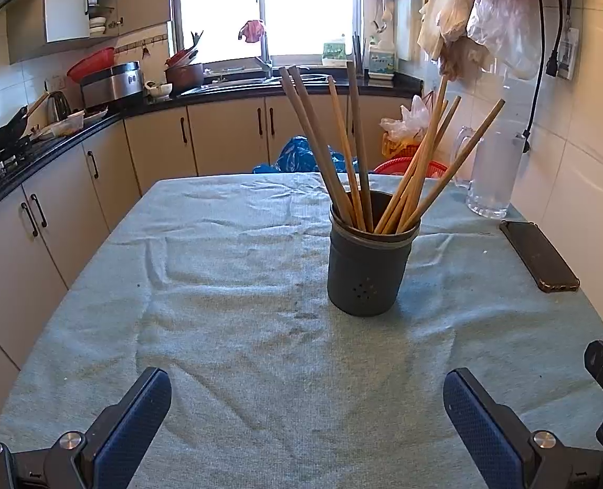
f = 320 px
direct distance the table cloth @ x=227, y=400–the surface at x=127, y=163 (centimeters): 157
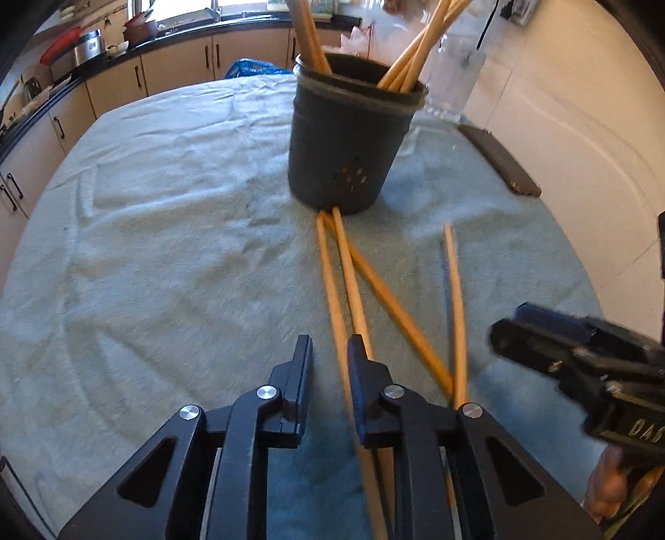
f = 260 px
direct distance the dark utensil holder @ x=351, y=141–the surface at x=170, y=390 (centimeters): 17
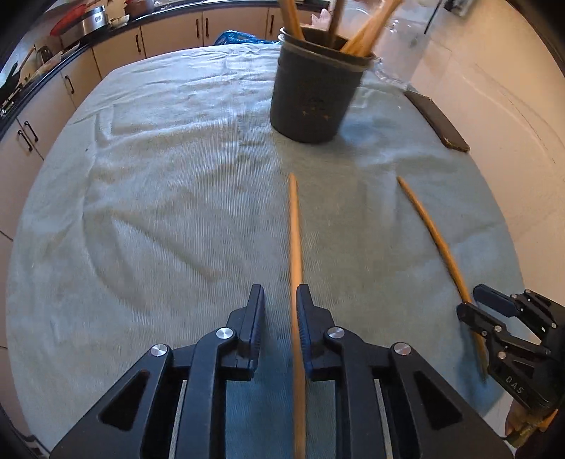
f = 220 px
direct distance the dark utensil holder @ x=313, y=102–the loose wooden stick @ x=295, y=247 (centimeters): 12
